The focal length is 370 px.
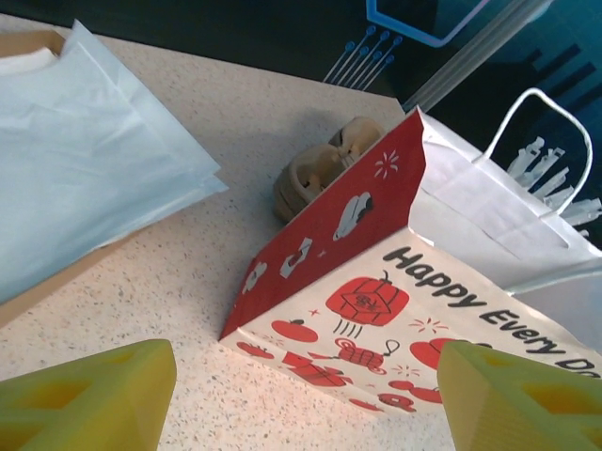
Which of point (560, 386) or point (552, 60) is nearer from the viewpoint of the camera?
point (560, 386)

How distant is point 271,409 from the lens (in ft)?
1.189

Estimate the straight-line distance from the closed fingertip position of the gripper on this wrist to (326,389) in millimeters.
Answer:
329

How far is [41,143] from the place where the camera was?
327mm

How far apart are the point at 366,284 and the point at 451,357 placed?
5.30 inches

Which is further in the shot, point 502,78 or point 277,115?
point 502,78

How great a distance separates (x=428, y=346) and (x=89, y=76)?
39.8 centimetres

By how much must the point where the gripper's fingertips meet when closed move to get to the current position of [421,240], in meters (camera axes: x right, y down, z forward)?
(0.057, -0.027, 0.084)

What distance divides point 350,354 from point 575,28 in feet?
2.311

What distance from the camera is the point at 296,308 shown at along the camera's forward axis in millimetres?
265

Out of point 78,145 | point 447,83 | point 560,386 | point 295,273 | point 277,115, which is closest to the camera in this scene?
point 560,386

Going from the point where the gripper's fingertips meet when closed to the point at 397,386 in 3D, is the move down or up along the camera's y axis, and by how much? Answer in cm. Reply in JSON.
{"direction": "down", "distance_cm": 11.1}

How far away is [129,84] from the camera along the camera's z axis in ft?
1.200

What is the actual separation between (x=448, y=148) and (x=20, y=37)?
0.408 m

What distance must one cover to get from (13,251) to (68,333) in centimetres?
7.9

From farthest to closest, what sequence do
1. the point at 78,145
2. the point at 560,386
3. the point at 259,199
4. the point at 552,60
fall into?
the point at 552,60, the point at 259,199, the point at 78,145, the point at 560,386

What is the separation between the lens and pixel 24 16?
0.422 metres

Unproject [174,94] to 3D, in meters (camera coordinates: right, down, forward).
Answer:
(-0.170, -0.176, 0.490)

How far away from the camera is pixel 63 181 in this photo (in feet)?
1.052

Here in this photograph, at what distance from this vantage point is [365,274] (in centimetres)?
21.2

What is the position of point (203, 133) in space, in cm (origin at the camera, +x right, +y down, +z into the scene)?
(-12.9, -12.1, 48.5)

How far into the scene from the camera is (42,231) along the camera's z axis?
0.969 feet

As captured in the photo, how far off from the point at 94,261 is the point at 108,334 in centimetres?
6.7

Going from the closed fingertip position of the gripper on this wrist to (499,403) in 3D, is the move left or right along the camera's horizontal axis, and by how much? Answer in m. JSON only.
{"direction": "right", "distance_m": 0.035}

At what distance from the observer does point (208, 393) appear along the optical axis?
0.339 metres

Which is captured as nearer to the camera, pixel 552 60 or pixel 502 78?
pixel 552 60

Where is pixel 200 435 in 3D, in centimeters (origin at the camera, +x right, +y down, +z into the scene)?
(-8.8, 18.5, 31.9)
